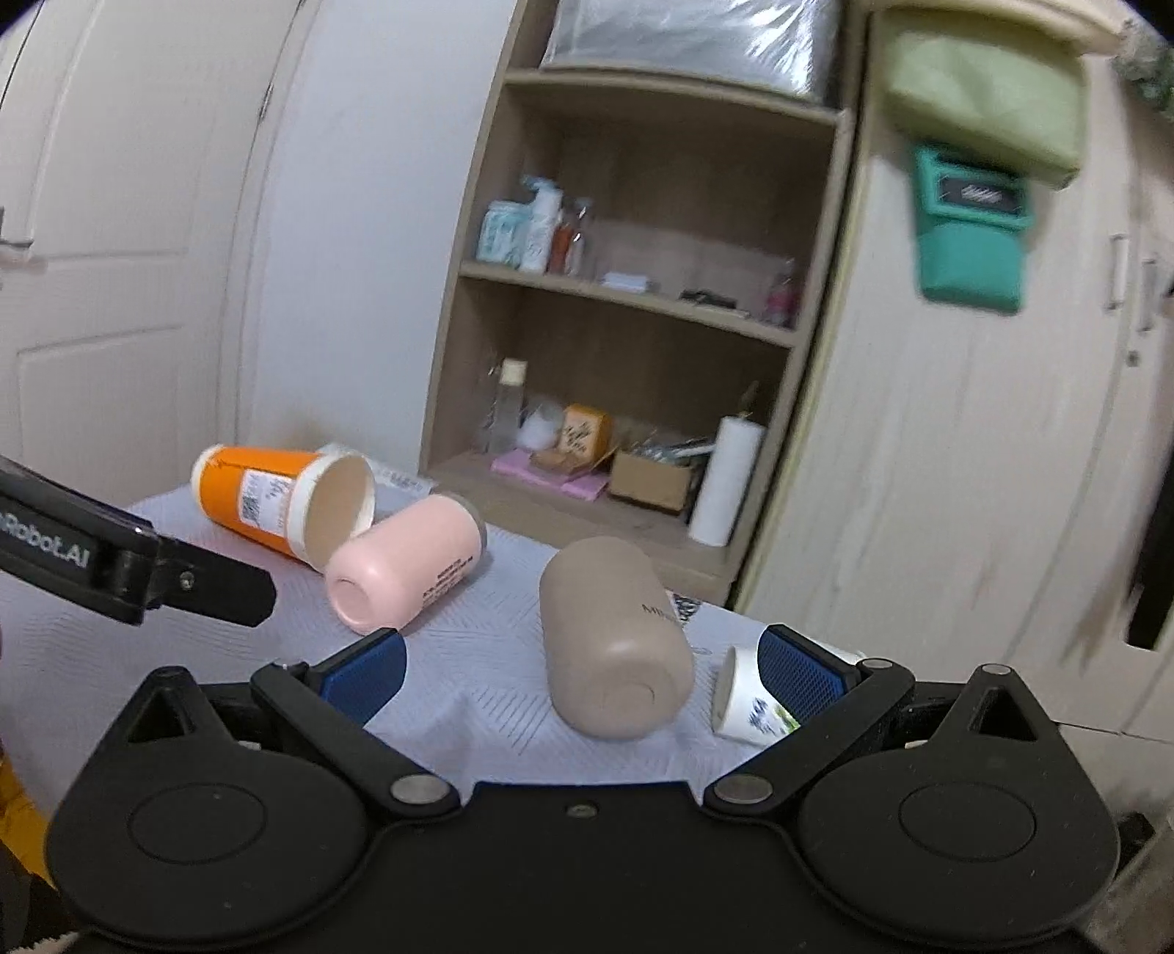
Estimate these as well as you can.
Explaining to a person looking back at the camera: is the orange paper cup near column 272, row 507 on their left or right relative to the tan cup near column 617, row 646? right
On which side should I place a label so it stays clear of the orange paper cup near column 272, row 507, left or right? right
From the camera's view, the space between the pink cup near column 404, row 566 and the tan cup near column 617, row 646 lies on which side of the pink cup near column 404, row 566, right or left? right
